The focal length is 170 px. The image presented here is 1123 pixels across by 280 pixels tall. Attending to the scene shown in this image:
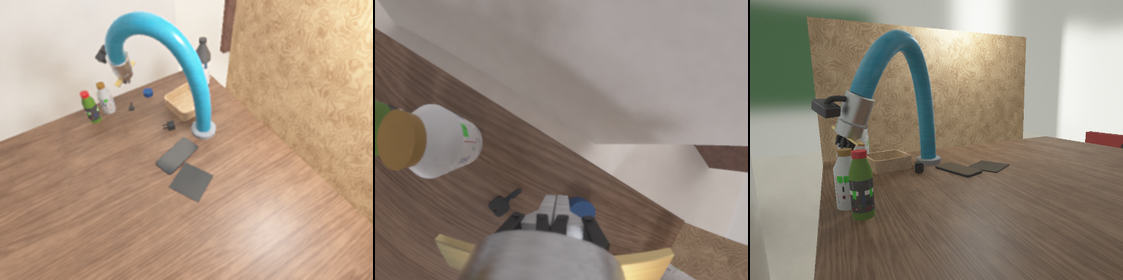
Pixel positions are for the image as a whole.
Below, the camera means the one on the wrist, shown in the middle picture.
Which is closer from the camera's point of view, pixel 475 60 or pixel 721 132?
pixel 721 132

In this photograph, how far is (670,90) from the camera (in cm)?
29.4

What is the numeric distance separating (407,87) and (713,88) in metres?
0.490

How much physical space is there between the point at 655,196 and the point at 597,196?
4.220 feet

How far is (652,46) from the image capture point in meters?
0.232

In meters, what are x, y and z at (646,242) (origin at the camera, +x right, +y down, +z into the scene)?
(0.163, 0.199, 0.252)

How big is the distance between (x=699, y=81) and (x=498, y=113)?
33.8 centimetres

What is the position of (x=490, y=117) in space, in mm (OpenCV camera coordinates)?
(-86, -28, 188)

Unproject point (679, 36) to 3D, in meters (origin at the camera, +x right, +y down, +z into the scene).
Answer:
(0.176, -0.167, 0.179)

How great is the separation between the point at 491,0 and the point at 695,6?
1.400 ft

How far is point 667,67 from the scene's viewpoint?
252 mm

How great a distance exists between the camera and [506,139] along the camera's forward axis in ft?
0.632

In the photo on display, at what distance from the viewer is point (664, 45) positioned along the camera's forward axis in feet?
0.697

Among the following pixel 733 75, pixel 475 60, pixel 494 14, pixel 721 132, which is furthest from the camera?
pixel 475 60

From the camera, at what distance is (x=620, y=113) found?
52.0cm

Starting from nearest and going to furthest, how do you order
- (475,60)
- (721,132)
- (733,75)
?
(733,75), (721,132), (475,60)

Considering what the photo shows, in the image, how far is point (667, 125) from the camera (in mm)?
413

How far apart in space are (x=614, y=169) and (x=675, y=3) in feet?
3.441

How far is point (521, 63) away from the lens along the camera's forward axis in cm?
56.1

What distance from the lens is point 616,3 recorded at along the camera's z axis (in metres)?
0.193

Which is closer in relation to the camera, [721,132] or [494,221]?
[494,221]

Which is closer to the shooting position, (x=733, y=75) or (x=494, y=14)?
(x=733, y=75)

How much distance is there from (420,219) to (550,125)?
33.37 inches
